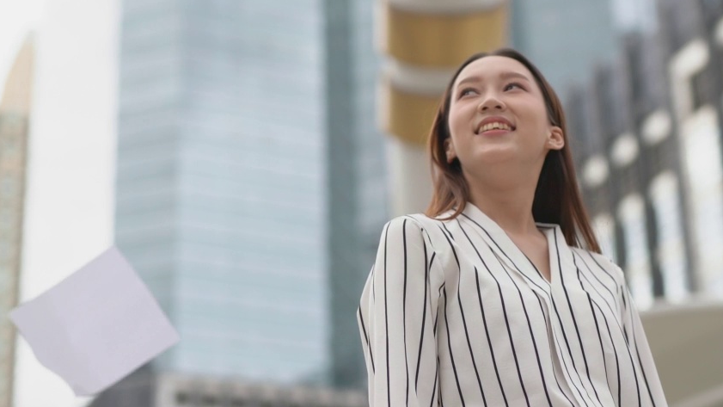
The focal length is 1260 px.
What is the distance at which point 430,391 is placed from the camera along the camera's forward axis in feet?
8.20

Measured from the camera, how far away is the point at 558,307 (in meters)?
2.61

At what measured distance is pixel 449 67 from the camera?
7.79m

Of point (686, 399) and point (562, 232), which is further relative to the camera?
point (686, 399)

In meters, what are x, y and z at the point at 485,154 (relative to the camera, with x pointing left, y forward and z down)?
(-0.27, 2.76, -0.11)

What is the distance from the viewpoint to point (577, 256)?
2.89 m

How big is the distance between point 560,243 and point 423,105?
4955 millimetres

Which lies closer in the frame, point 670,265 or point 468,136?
point 468,136

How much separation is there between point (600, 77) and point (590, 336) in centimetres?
6872

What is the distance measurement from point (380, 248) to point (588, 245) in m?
0.62

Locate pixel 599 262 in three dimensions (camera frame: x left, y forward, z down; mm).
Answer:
(-558, 2947, 137)

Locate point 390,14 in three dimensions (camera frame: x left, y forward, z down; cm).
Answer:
(-18, 752, -113)

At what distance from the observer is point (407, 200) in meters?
7.22

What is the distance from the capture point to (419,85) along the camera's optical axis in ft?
25.3

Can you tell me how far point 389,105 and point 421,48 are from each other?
0.47 m

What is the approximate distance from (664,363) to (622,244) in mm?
52238

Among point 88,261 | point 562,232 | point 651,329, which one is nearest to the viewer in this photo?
point 562,232

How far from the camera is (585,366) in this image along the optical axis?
8.41 ft

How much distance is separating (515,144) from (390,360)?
1.97ft

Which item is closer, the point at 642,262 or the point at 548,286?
the point at 548,286

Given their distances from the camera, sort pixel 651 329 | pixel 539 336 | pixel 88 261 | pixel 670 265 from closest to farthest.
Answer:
pixel 539 336 → pixel 88 261 → pixel 651 329 → pixel 670 265

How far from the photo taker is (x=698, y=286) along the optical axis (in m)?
59.0

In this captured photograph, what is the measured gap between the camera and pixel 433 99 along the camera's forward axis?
25.6ft
